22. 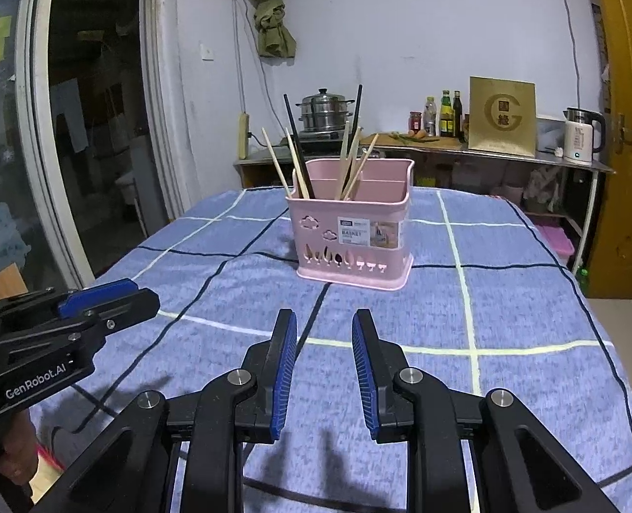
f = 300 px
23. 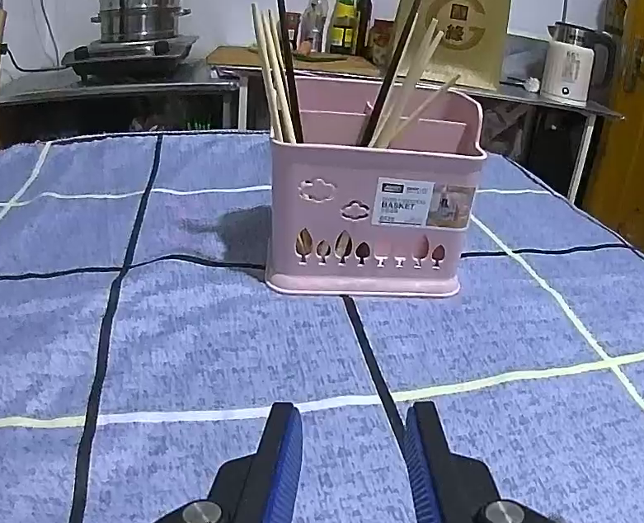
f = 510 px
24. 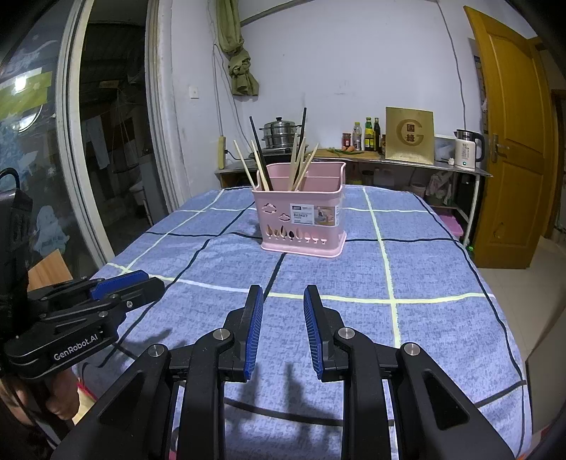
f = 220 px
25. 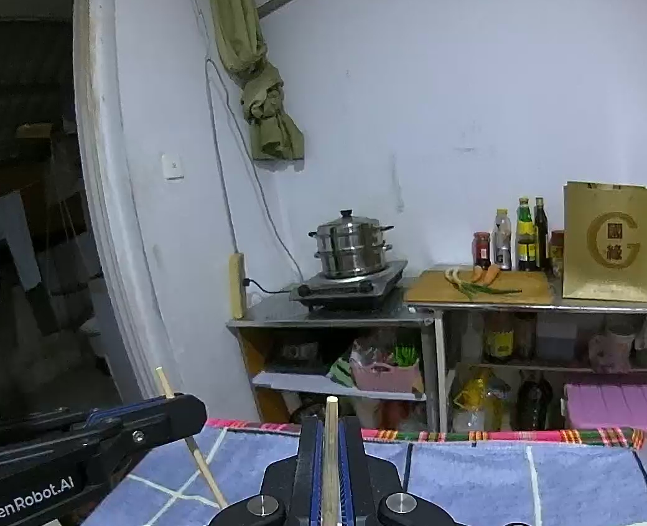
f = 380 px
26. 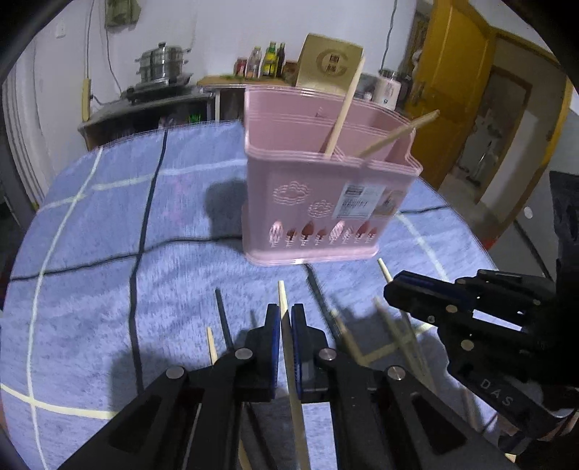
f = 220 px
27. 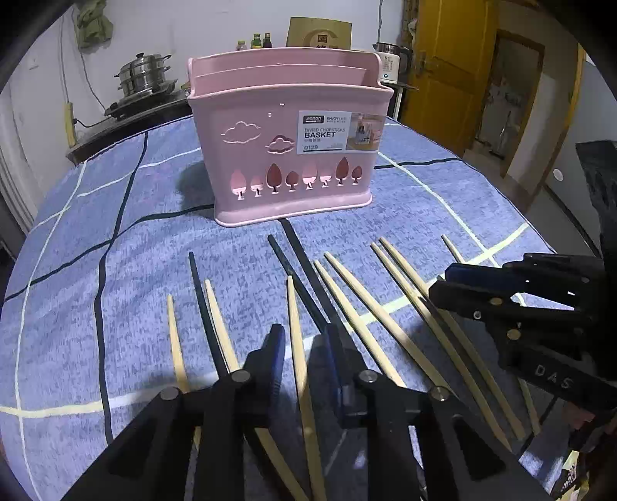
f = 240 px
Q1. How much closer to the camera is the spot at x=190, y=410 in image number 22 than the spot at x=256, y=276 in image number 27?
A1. 8.6 cm

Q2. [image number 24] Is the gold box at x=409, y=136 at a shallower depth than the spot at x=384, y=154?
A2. Yes

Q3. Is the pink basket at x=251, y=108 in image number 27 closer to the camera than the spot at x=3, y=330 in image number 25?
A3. Yes

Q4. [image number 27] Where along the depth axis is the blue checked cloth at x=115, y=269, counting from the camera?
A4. Approximately 14.8 cm

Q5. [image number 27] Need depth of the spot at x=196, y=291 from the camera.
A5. Approximately 14.7 cm

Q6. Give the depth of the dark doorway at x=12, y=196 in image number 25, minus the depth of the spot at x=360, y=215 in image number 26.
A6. 179.3 cm

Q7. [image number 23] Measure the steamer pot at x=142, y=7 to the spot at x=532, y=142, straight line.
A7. Approximately 134.4 cm

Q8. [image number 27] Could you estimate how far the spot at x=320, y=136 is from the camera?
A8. Approximately 14.9 cm

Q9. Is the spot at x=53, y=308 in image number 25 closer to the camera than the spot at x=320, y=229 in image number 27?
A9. No

